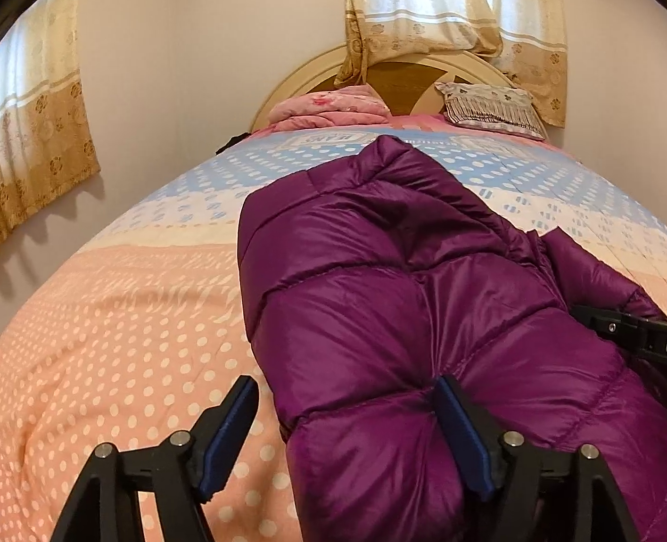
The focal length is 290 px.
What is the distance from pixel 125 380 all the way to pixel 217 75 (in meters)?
2.150

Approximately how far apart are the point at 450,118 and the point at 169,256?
4.753 ft

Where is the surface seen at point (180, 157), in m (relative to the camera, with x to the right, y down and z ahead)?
(-1.092, -0.841, 1.769)

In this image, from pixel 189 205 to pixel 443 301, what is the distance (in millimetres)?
532

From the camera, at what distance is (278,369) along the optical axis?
108mm

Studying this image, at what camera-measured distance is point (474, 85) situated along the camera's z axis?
1278 mm

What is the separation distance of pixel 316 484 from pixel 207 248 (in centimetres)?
33.7

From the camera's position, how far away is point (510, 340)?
0.369ft

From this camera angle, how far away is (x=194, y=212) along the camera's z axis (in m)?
0.478

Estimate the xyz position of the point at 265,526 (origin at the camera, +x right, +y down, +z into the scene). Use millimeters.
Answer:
(-37, 130, 104)

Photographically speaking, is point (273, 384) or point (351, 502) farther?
point (273, 384)

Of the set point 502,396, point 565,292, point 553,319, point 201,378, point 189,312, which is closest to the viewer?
point 502,396

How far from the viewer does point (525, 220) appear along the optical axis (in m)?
0.365

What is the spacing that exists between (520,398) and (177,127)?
2240 mm

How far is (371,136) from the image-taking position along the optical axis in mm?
924

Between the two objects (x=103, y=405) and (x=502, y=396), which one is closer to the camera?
(x=502, y=396)

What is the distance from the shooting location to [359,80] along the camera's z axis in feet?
4.783

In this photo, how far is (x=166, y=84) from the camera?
1.422 meters

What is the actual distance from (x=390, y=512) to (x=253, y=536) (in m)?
0.094

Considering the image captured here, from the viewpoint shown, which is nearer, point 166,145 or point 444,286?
point 444,286

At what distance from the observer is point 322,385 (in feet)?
0.319

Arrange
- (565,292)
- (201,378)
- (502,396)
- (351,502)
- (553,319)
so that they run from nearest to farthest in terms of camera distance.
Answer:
(351,502) → (502,396) → (553,319) → (565,292) → (201,378)

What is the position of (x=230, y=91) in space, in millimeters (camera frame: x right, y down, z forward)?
(-720, -1273, 1661)
